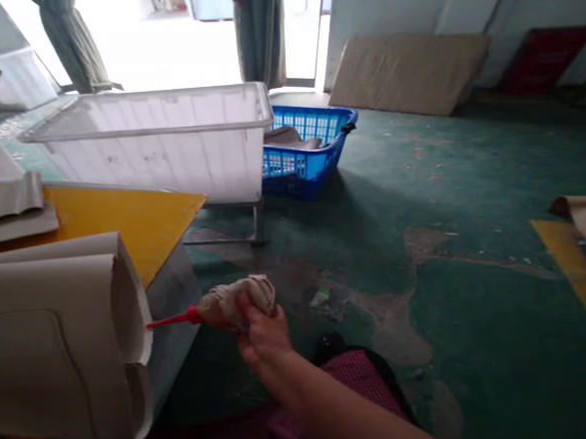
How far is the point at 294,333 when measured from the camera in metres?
1.05

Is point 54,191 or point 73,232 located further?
point 54,191

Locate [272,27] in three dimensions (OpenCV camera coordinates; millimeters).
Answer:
(-197, -2202, 2904)

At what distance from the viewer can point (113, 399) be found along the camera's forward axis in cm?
24.1

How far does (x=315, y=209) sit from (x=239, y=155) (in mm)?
817

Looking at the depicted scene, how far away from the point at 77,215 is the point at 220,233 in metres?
0.91

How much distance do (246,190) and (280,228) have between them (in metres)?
0.51

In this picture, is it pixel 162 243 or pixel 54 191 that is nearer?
pixel 162 243

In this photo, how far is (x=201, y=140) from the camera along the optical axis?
2.939 ft

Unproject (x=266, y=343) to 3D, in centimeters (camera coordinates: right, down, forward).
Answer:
(-3.1, 18.8, 35.2)

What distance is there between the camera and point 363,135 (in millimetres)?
2540

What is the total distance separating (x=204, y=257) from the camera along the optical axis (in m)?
1.33

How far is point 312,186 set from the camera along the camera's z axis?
1655 millimetres

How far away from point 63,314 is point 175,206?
1.405 ft

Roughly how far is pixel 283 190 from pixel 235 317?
1380 millimetres

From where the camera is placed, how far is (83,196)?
65.3 centimetres

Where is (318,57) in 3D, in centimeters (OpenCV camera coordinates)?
(22.6, -211.0, 335.5)

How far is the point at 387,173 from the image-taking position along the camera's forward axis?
6.807 ft

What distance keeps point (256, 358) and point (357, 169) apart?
1.93 metres

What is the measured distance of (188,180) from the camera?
3.280 feet
